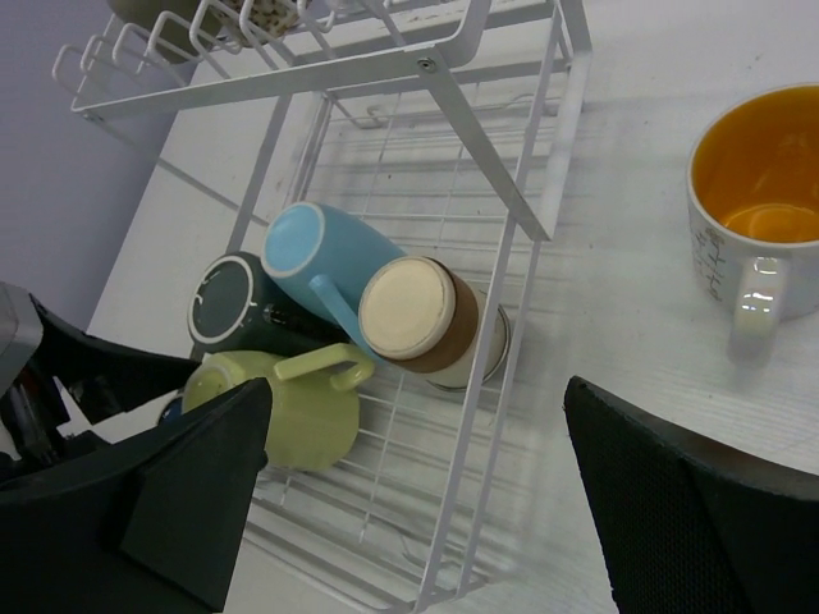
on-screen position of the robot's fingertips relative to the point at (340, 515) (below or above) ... above
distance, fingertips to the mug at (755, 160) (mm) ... 249
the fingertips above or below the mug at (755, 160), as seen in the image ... below
